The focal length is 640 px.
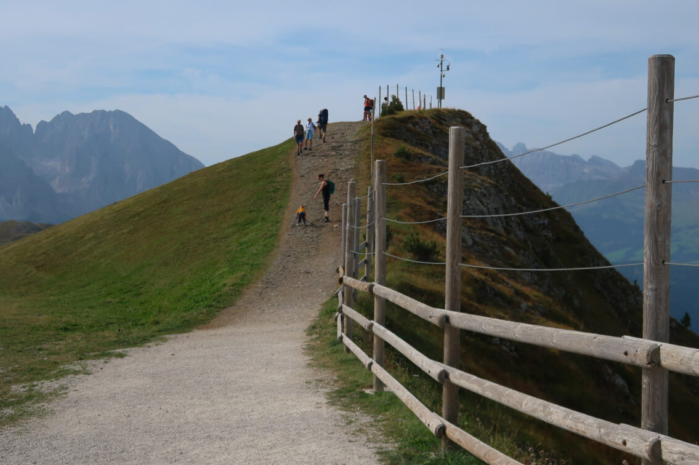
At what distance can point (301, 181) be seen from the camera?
134 feet

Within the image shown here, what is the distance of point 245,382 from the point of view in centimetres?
1205

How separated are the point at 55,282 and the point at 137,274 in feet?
21.1

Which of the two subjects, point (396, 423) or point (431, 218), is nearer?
point (396, 423)

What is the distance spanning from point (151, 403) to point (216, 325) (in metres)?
10.6

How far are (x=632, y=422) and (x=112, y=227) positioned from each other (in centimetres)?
3335

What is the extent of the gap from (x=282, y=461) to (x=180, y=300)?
1889cm

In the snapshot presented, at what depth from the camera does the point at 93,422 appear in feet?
30.9

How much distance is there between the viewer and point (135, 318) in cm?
2380

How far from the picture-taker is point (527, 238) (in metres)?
41.4

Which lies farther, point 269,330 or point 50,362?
point 269,330

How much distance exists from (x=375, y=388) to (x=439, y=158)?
3430cm

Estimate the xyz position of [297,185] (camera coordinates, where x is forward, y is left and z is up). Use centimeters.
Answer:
(4014, 325, 294)

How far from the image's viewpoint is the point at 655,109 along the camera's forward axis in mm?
4496

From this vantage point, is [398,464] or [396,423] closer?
[398,464]

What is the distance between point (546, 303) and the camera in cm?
2790

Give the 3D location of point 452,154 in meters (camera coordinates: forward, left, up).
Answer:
(7.52, -1.21, 0.91)

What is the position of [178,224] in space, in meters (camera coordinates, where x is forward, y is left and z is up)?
(38.60, 10.14, 0.47)

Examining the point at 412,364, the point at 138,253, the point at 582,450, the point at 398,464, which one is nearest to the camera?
the point at 398,464

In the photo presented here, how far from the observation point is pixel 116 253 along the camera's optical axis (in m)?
37.0

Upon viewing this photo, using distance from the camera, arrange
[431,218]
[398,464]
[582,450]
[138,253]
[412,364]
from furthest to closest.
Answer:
[138,253], [431,218], [582,450], [412,364], [398,464]

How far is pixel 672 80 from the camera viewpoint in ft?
14.6

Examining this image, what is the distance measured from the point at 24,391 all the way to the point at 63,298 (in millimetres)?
20903
